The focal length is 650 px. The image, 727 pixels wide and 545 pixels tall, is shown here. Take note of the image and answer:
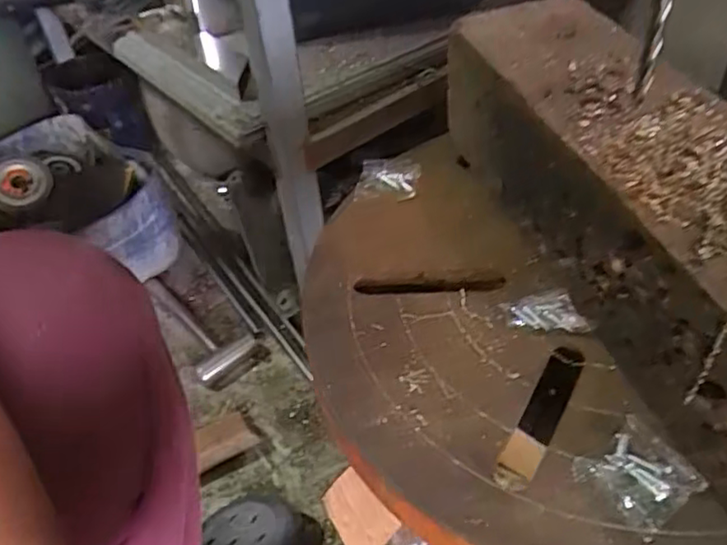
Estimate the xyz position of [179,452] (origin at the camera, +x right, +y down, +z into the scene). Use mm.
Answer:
(-130, 128, 464)

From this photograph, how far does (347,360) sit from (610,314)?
0.121 metres

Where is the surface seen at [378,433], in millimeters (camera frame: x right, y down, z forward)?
(6, 69, 279)

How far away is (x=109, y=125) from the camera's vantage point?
4.531ft

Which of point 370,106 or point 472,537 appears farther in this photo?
point 370,106

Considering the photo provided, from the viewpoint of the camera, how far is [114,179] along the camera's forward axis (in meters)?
1.106

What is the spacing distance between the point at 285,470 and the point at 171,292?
0.402 meters

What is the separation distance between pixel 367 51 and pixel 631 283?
0.634m

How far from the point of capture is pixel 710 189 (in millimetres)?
249

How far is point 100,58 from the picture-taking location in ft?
4.041

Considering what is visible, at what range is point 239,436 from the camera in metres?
0.852

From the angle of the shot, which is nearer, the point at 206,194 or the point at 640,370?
the point at 640,370

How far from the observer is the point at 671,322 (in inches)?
9.51

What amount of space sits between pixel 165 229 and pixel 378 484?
2.939 ft

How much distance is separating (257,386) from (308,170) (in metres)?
0.355

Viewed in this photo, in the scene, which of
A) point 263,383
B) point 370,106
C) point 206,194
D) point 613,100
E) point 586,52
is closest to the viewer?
point 613,100

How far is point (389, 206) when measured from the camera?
0.382 metres

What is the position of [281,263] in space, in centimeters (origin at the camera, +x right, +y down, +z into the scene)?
(-13.6, -1.6, 107.6)

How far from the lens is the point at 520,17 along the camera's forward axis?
0.354 metres

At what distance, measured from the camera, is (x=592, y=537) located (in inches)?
9.46

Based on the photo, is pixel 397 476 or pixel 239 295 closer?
pixel 397 476

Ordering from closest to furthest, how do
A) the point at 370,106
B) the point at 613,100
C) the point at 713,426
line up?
1. the point at 713,426
2. the point at 613,100
3. the point at 370,106

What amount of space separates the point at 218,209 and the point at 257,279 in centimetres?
21.4
